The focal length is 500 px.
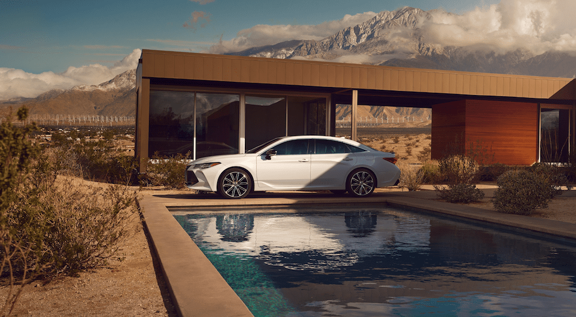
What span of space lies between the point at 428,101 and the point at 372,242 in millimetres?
15695

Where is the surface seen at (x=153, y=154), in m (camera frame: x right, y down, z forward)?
(-4.32, -0.12, 15.98)

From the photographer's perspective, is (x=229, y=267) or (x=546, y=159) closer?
(x=229, y=267)

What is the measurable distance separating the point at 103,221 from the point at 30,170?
2.84ft

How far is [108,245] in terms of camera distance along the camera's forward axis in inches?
198

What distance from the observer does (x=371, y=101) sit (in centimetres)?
2194

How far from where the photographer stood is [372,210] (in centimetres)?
1050

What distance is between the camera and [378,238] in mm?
7164

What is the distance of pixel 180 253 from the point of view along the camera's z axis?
5453 millimetres

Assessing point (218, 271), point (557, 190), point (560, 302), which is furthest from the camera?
point (557, 190)

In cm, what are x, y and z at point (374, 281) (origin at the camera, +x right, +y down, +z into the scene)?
(84, 119, 479)

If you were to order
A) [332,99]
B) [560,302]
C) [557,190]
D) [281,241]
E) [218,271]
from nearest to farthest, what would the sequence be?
[560,302]
[218,271]
[281,241]
[557,190]
[332,99]

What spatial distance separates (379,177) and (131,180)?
8.38 metres

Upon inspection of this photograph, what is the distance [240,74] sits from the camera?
15.1 meters

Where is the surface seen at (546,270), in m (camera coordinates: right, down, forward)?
(2.80, 1.21, 5.38)

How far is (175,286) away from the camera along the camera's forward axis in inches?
161

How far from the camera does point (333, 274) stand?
505 cm

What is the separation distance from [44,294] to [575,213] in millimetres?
9498

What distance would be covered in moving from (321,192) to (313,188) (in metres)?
2.01

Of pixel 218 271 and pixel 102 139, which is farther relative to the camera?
pixel 102 139

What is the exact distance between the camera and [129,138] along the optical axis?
63188mm

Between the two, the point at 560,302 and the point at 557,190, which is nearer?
the point at 560,302

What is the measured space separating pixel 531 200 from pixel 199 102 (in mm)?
10760
